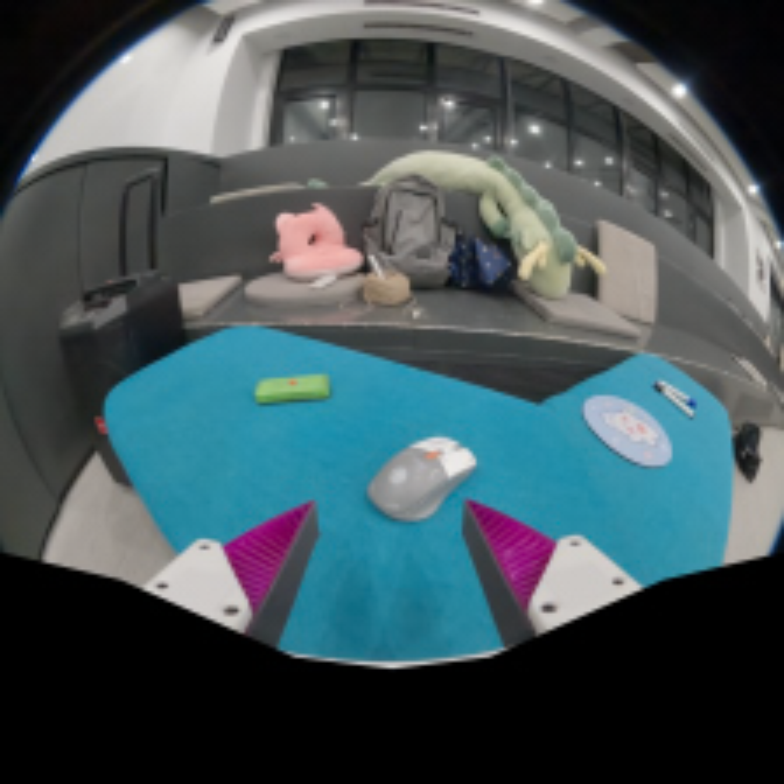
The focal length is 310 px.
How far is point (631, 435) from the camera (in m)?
0.375
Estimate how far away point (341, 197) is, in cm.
104.0
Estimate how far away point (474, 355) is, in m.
0.775
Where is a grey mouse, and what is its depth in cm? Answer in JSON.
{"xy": [418, 481], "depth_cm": 27.5}
